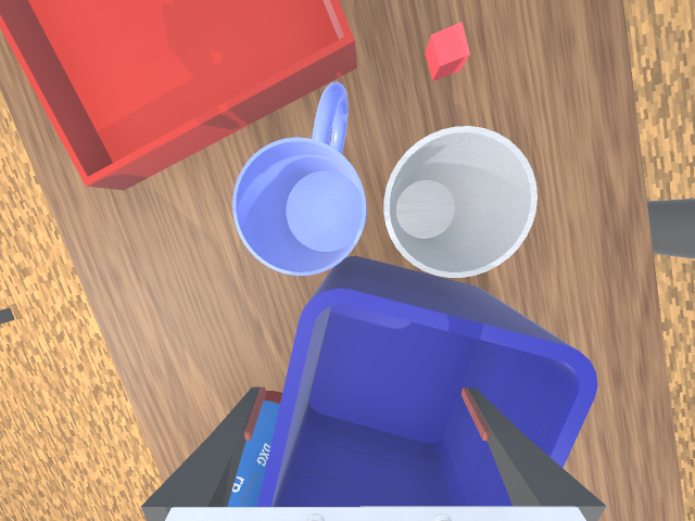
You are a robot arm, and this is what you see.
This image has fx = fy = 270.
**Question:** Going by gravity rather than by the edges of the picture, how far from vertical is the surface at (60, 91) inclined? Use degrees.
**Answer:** 0 deg

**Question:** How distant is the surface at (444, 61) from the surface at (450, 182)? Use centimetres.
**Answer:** 8.2cm

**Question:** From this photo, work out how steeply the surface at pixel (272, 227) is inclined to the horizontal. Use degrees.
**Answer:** 90 deg

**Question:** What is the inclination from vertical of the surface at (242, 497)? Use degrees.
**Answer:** 0 deg

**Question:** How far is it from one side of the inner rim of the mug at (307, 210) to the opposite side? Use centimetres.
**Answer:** 6.7cm

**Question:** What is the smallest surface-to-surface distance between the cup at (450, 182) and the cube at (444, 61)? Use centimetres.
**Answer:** 6.8cm

